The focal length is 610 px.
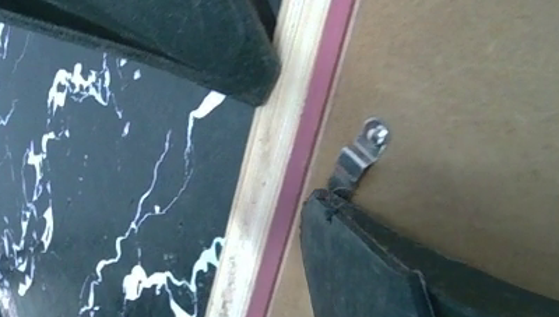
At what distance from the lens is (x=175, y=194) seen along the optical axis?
8.74 inches

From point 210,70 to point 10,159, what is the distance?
24.1 cm

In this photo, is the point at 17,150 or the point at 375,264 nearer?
the point at 375,264

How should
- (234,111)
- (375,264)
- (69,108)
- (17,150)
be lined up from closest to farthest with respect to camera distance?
(375,264), (234,111), (69,108), (17,150)

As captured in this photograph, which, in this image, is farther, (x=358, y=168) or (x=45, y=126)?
(x=45, y=126)

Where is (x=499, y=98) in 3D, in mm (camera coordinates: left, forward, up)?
(-41, 124, 12)

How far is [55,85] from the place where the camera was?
29.0cm

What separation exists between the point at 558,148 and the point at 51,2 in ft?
0.369

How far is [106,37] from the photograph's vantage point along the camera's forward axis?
0.140m

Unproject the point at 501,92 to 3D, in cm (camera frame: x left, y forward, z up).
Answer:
(-4.1, 12.4, 1.3)

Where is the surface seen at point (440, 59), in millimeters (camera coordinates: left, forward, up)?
(-32, 132, 21)

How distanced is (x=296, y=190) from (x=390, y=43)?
1.73 inches

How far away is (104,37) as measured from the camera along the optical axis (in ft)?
0.457

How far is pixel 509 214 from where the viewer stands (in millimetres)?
125

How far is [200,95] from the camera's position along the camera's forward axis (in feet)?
0.678

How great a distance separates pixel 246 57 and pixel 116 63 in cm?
11.8

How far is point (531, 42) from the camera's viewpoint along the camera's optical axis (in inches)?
4.70

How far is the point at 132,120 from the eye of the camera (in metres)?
0.240

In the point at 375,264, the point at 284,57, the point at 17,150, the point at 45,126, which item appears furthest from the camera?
the point at 17,150

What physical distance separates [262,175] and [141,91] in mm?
94

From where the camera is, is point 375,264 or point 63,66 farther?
point 63,66

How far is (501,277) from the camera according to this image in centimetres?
12.8

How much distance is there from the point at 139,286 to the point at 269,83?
0.130 meters
